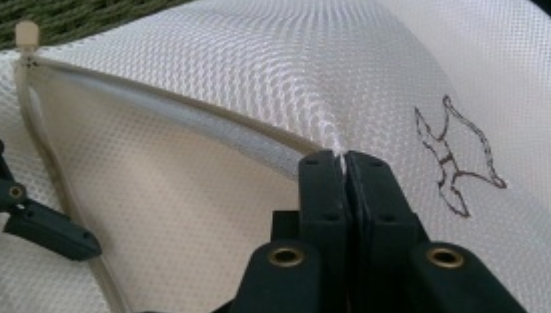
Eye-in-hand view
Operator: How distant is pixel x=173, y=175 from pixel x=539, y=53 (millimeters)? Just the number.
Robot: 302
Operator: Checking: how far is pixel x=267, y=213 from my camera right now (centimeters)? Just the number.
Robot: 25.0
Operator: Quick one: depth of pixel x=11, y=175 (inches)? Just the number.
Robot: 8.3
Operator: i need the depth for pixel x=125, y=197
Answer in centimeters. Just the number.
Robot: 24.9
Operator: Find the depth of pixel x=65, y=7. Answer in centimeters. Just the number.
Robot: 26.2
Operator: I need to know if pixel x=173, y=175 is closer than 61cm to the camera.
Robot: Yes.
